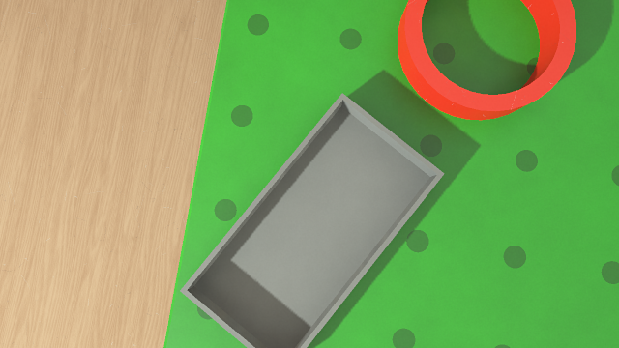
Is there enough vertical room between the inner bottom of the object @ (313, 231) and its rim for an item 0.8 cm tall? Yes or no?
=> Yes
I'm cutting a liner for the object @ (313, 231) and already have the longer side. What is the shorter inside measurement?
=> 6.6 cm
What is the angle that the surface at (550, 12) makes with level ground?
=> 90°
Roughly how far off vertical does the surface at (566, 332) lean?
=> 90°
